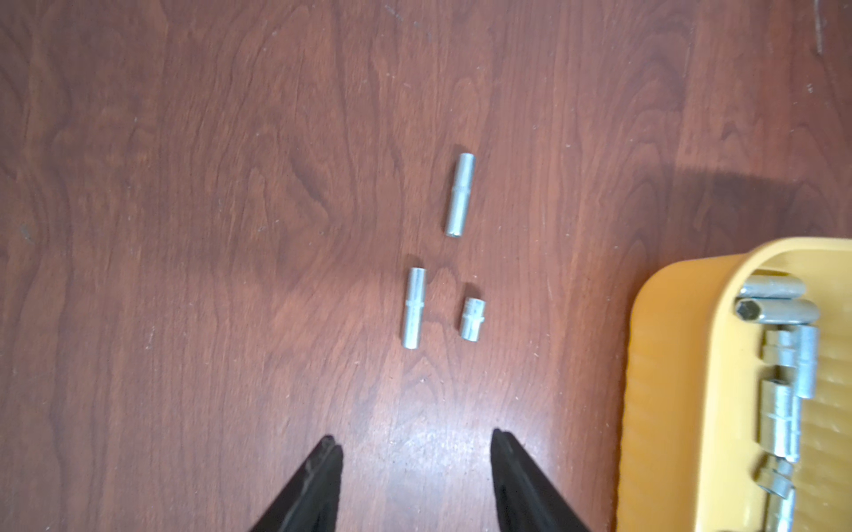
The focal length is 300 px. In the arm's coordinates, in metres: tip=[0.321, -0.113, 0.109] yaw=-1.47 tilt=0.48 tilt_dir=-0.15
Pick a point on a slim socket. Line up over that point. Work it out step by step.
Slim socket: pixel (459, 198)
Spot straight below the gripper: (402, 351)
Offset right in the picture ≈ 0.035 m
Offset up in the picture ≈ 0.091 m
Picture right, in the arm's axes = (cos(yaw), sin(yaw)) = (cos(-1.47), sin(-1.47)) = (0.101, -0.995)
Picture up, in the arm's axes = (-sin(yaw), cos(yaw)) = (0.995, 0.101)
Move = offset right × picture right + offset up × picture up = 0.035 × (0.101, -0.995) + 0.091 × (0.995, 0.101) = (0.094, -0.026) m
Target = tip + move = (0.321, -0.113) + (0.094, -0.026) = (0.415, -0.139) m
Length of the move = √(0.094² + (-0.026)²) = 0.098 m
Lined up before moving (within 0.02 m)? 0.098 ≥ 0.02, so no
